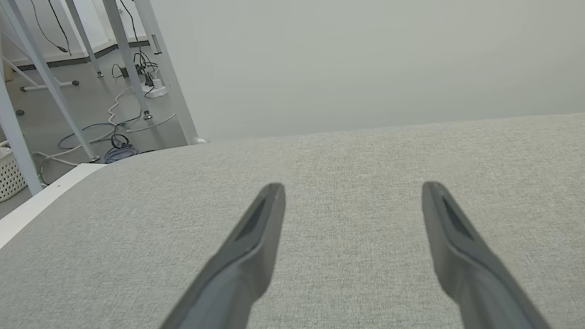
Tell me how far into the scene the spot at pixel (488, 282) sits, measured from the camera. 6.6 cm
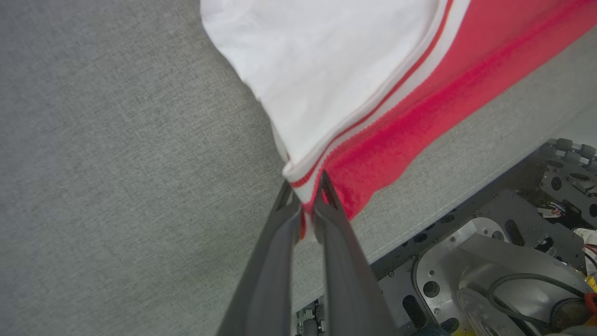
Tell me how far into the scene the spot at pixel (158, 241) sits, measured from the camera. 12.9 cm
